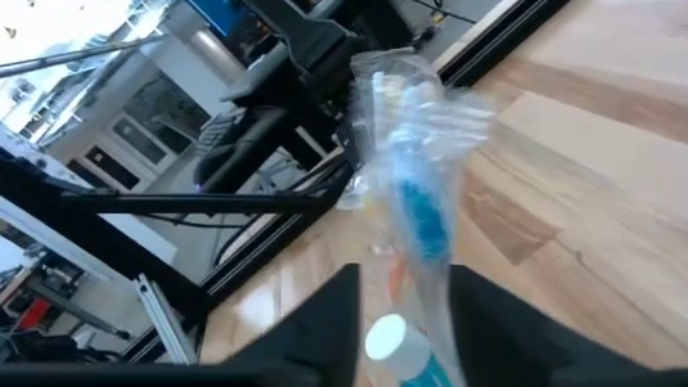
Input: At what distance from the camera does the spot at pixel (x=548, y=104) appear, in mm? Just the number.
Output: 384
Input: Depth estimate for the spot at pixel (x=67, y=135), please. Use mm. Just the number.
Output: 4812
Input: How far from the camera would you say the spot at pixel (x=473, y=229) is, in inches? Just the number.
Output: 13.3
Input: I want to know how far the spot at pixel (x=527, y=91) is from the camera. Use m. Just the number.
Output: 0.423
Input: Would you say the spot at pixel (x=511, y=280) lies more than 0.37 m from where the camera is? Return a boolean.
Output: False
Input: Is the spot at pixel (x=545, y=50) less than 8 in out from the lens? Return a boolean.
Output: False
